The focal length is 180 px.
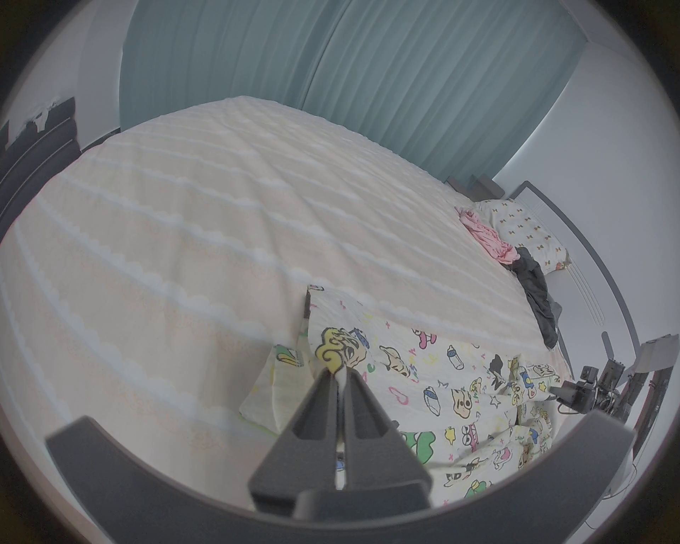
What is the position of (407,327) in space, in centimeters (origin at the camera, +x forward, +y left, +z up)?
(22.1, -8.7, -7.0)

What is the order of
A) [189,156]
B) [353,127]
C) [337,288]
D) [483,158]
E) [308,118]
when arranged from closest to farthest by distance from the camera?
[337,288] < [189,156] < [308,118] < [353,127] < [483,158]

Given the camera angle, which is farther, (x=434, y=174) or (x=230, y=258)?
(x=434, y=174)

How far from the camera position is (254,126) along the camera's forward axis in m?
0.426

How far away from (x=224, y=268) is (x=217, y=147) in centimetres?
32.2

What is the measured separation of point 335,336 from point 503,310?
519mm

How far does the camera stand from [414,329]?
21.5 centimetres

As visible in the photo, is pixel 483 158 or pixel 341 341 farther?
pixel 483 158

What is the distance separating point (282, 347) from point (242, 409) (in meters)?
0.061

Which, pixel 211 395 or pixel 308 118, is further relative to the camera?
pixel 308 118

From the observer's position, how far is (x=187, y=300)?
13.5 cm

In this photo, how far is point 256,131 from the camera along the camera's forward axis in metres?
0.408

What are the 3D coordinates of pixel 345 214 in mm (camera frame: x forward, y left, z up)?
(311, -10, 100)

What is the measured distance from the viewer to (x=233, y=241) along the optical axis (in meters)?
0.191

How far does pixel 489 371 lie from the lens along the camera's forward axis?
21.1cm

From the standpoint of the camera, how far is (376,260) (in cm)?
27.3

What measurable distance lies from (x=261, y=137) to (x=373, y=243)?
1.335 feet

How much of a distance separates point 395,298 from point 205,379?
229mm

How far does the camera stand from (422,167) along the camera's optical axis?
1288 millimetres

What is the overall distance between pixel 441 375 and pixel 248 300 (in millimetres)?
226

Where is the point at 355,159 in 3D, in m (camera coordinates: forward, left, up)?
(0.539, -0.053, 0.367)

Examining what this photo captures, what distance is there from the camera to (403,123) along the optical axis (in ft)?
3.344

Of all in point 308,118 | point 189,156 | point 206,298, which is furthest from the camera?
point 308,118
